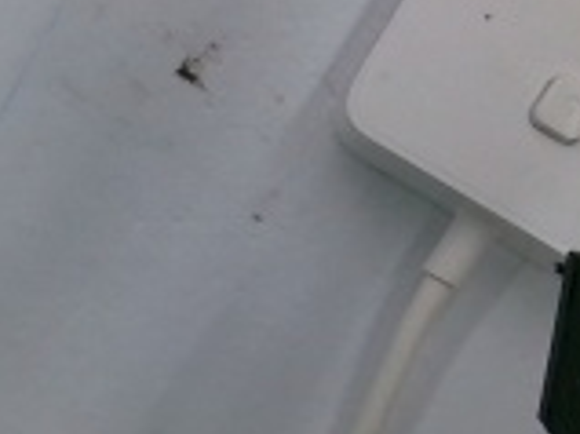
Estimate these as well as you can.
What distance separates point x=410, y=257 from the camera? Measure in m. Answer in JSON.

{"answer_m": 0.212}

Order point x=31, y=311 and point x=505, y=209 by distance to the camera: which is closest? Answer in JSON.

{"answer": "point x=505, y=209"}

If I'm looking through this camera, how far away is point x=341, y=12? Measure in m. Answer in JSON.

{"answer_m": 0.216}

